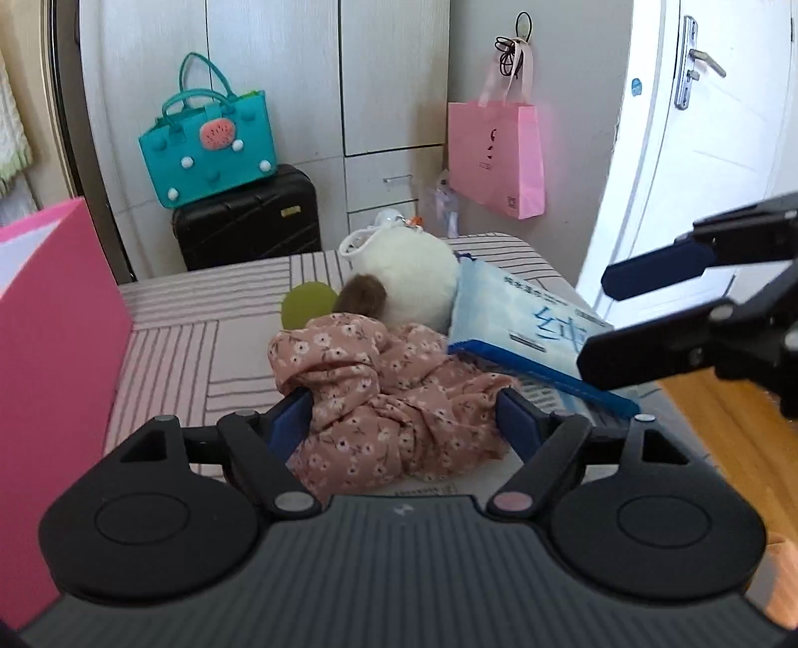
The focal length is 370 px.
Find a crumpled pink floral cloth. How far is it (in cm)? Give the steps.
Location: (389, 399)
Opposite edges: (382, 323), (412, 476)
Apparent span = √((412 − 382)² + (476 − 323)²) = 156 px
Actual span ≈ 6.4 cm
Distance from the camera = focal length × actual span ÷ apparent span = 370 × 6.4 ÷ 156 = 15.2 cm
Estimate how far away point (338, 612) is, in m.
0.034
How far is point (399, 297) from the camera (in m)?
0.188
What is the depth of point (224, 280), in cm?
28.5
